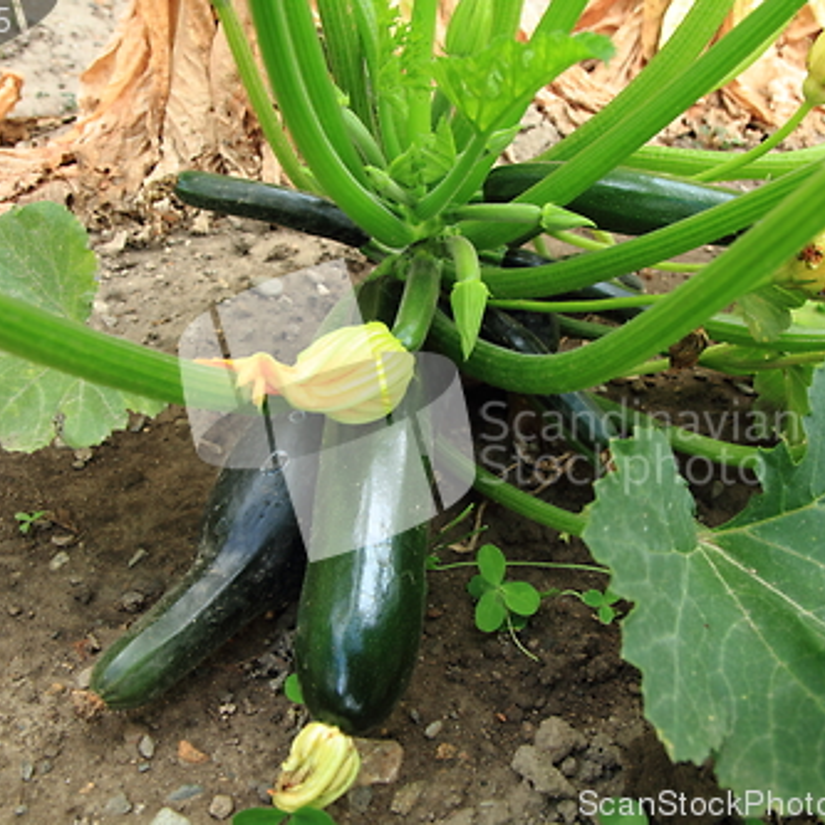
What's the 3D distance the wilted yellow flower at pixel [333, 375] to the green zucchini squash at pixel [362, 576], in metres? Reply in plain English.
That's roughly 0.116 m.
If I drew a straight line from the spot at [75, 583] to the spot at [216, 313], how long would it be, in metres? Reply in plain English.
About 0.298 m apart.
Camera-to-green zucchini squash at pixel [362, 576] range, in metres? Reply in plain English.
0.660 m, roughly.
